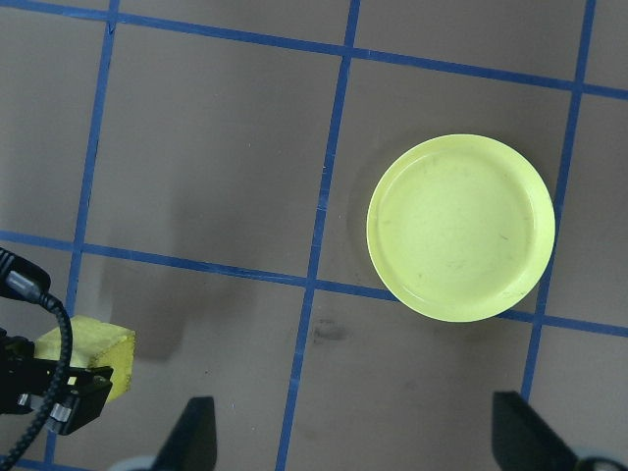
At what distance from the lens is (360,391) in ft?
1.547

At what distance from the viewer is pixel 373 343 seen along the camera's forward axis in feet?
1.539

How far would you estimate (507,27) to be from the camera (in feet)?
1.490

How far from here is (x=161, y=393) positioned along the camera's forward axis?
474 mm

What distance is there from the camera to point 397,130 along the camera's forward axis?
0.460 metres

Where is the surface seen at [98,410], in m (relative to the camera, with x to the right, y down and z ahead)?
(-0.166, 0.133, 0.342)

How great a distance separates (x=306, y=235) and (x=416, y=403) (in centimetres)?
20.9

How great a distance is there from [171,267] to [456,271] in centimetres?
29.3

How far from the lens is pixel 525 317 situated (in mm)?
466

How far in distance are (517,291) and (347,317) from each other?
0.171 metres

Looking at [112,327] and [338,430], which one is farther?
[338,430]

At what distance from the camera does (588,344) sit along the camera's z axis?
46.6cm

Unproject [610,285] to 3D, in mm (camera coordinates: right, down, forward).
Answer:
(300, 51, 463)

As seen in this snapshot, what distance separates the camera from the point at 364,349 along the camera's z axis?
470 mm

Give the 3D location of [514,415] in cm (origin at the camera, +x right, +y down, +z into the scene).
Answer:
(5.6, 5.1, 12.9)

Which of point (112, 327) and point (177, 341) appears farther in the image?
point (177, 341)

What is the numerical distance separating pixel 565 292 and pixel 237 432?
0.368 metres

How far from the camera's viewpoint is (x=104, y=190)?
18.35 inches

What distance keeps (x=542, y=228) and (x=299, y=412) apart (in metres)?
0.310

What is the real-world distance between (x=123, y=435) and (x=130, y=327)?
0.380 ft

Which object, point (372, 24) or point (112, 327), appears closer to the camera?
point (112, 327)
